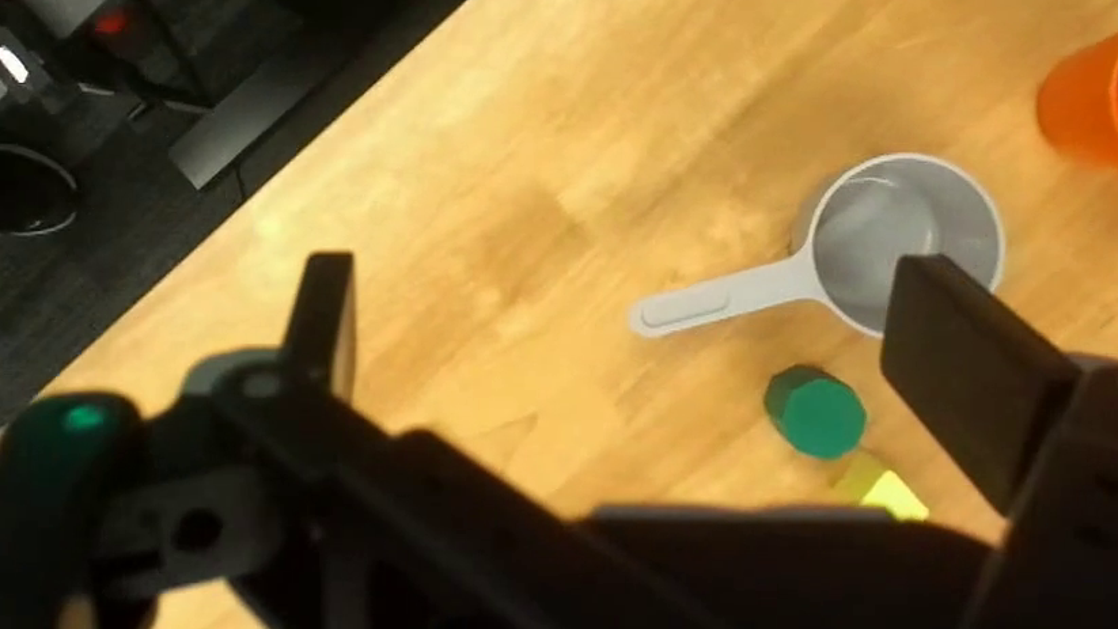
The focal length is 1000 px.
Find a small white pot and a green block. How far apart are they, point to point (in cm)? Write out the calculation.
Small white pot: pixel (870, 239), depth ≈ 50.9 cm
Green block: pixel (819, 416), depth ≈ 47.1 cm
Offset across the image ≈ 9.1 cm
Depth offset = 50.9 − 47.1 = 3.8 cm
Distance = √(offset across the image² + depth offset²) = √(9.1² + 3.8²) = 9.9 cm
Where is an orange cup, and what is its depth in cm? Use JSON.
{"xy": [1088, 102], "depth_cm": 44.4}
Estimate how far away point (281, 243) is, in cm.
54.0
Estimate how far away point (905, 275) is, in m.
0.155
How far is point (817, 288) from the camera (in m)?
0.457
